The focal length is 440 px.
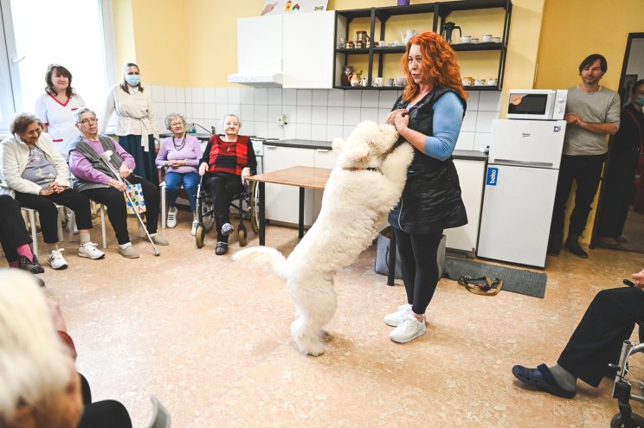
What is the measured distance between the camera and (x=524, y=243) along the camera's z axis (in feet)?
11.0

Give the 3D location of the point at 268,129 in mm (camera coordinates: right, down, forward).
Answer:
(-602, -960, 4926)

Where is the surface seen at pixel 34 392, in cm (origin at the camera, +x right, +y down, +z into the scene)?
(-36, 22, 54)

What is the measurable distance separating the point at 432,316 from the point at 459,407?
818 mm

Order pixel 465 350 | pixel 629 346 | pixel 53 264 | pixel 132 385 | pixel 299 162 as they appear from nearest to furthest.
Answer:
1. pixel 629 346
2. pixel 132 385
3. pixel 465 350
4. pixel 53 264
5. pixel 299 162

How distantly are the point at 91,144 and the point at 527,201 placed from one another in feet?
11.3

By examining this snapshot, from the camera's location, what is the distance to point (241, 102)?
500 cm

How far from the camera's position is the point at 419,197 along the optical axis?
1940mm

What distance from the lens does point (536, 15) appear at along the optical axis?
3490 mm

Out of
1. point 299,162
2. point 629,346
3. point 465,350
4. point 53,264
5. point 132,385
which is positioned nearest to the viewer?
point 629,346

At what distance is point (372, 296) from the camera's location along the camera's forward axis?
2.80 m

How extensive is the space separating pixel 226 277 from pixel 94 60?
3.15 metres

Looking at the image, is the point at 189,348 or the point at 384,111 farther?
the point at 384,111

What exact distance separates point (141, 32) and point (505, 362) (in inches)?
184

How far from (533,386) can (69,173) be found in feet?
11.3

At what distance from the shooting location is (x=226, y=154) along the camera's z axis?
382 cm

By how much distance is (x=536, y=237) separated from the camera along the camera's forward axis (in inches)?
130

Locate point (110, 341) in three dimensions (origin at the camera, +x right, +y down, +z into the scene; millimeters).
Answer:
(-1062, 638, 2184)

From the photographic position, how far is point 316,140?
4629 mm

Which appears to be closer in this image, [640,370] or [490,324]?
[640,370]

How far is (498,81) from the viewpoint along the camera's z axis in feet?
11.8

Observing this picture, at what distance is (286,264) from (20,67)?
357 centimetres

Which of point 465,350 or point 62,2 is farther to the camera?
point 62,2
